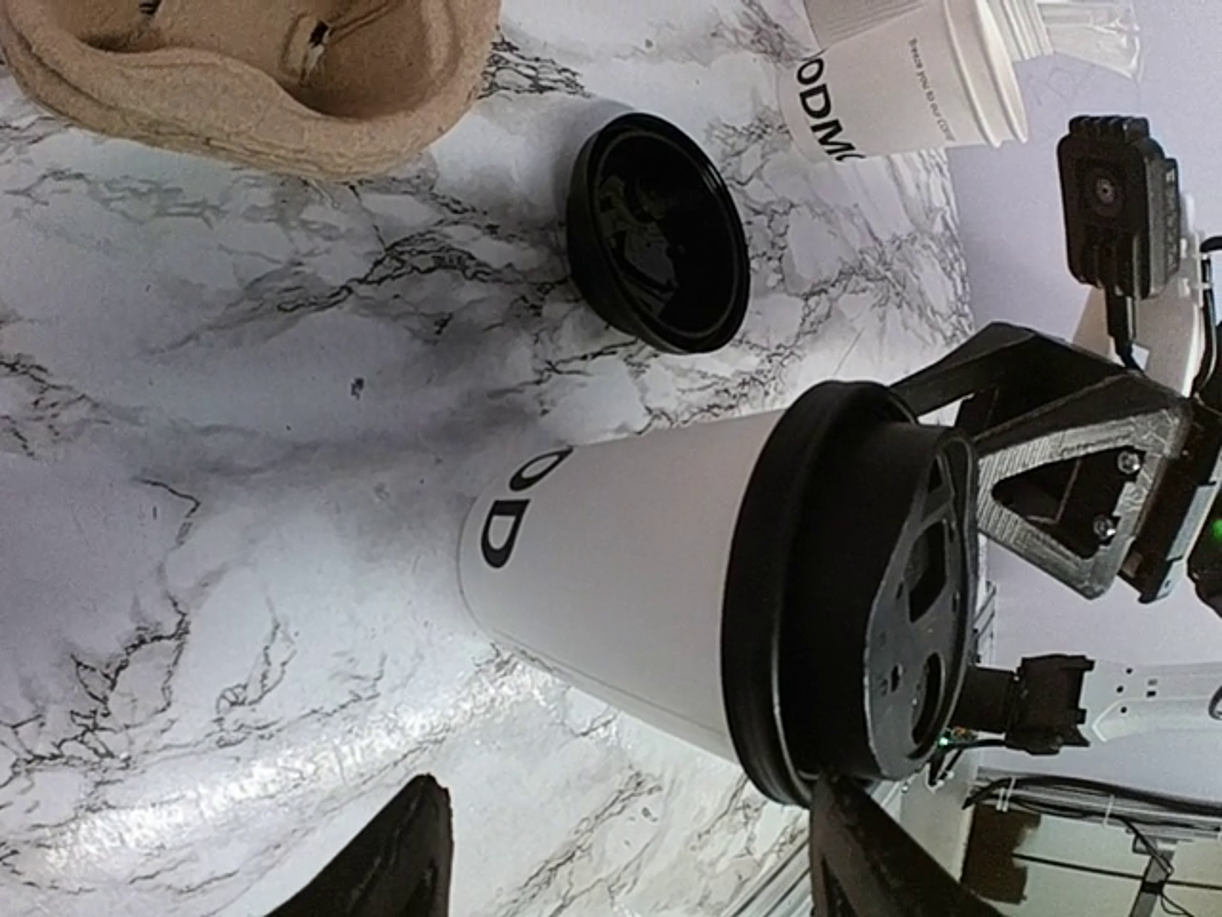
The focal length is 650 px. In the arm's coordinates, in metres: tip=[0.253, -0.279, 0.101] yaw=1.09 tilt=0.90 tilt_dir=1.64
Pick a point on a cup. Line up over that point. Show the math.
Cup: pixel (728, 574)
Spot straight below the gripper: (372, 672)
Offset right in the image ≈ 0.015 m
Offset up in the image ≈ 0.037 m
Image right, in the arm's axes = (cos(yaw), sin(yaw)) = (cos(1.09), sin(1.09)) = (0.462, 0.887)
Image up, in the arm's axes = (-sin(yaw), cos(yaw)) = (-0.887, 0.462)
Move = offset right × image right + offset up × image up = 0.015 × (0.462, 0.887) + 0.037 × (-0.887, 0.462) = (-0.026, 0.030) m
Target = tip + move = (0.253, -0.279) + (-0.026, 0.030) = (0.227, -0.249) m
Length of the move = √((-0.026)² + 0.030²) = 0.040 m
Lined up already (within 0.02 m)? 0.040 ≥ 0.02, so no
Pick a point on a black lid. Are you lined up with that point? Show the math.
Black lid: pixel (659, 262)
Spot straight below the gripper: (372, 672)
Offset right in the image ≈ 0.111 m
Offset up in the image ≈ 0.129 m
Image right, in the arm's axes = (cos(yaw), sin(yaw)) = (cos(1.09), sin(1.09)) = (0.462, 0.887)
Image up, in the arm's axes = (-sin(yaw), cos(yaw)) = (-0.887, 0.462)
Move = offset right × image right + offset up × image up = 0.111 × (0.462, 0.887) + 0.129 × (-0.887, 0.462) = (-0.063, 0.158) m
Target = tip + move = (0.253, -0.279) + (-0.063, 0.158) = (0.190, -0.121) m
Length of the move = √((-0.063)² + 0.158²) = 0.170 m
Lined up (within 0.02 m)? 0.170 ≥ 0.02, so no
